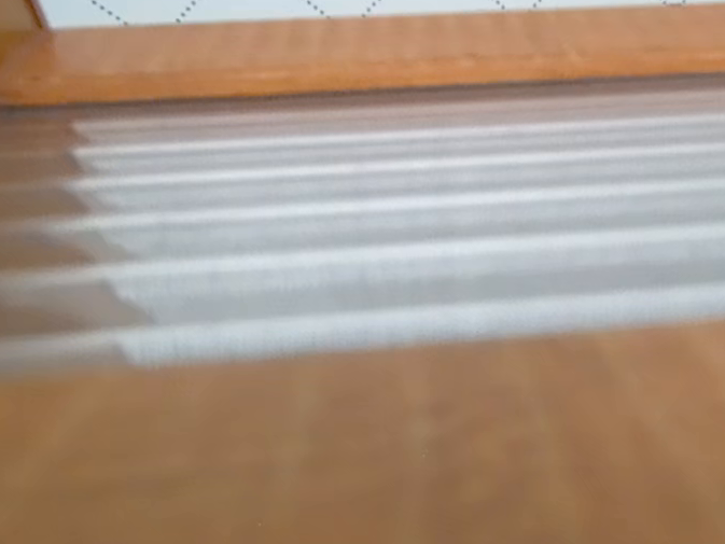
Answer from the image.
The distance from the camera to the spot at [531, 89] comes out to 0.094 m.
From the lens, the spot at [208, 38] is about 0.113 m away.
Measured from the camera, the spot at [275, 96] is 0.099 m away.
The spot at [538, 85] and the spot at [38, 88] are 0.063 m apart.
